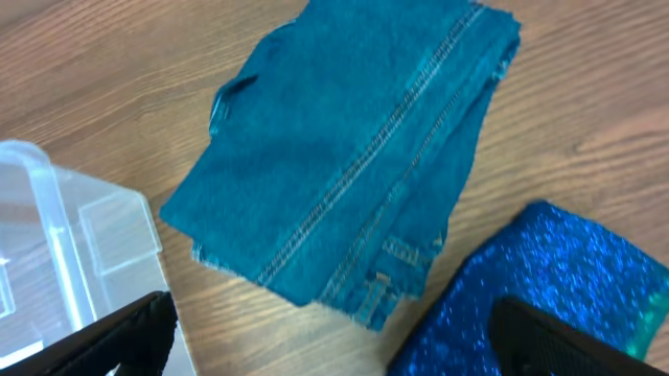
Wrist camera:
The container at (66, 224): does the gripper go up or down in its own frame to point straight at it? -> down
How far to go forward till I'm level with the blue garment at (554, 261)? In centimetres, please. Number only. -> 15.7
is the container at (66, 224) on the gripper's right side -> no
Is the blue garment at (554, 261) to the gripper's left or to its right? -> right
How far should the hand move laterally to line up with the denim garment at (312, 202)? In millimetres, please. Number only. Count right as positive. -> -17
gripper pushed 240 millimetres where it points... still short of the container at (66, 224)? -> no
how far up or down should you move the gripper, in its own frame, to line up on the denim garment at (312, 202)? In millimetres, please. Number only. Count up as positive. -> -56
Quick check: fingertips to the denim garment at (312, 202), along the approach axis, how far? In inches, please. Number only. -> 6.9
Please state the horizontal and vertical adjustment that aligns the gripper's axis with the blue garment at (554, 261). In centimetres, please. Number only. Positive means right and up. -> (18.4, -10.1)
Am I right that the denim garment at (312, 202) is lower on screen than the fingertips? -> no
